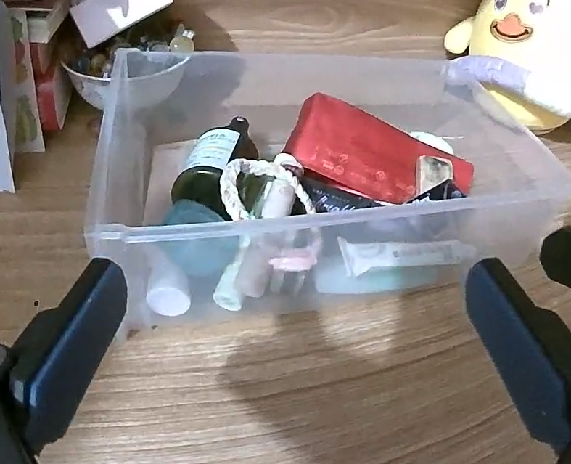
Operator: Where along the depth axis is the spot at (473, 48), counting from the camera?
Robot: Approximately 0.388 m.
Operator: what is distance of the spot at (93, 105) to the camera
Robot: Approximately 0.309 m.
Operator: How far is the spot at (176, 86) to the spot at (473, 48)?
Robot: Approximately 0.294 m.
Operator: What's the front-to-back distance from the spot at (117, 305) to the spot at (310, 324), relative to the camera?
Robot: Approximately 0.122 m.
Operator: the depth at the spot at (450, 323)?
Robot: Approximately 0.238 m.
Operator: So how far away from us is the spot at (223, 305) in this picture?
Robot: Approximately 0.211 m.
